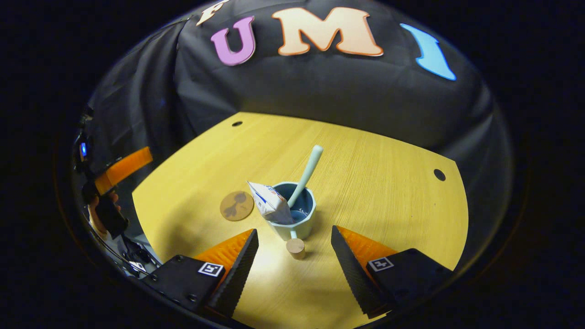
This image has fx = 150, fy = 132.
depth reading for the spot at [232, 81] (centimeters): 59.1
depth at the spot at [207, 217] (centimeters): 27.4
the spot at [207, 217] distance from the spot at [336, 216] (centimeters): 28.0
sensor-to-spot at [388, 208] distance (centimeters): 25.0
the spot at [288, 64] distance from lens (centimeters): 44.8
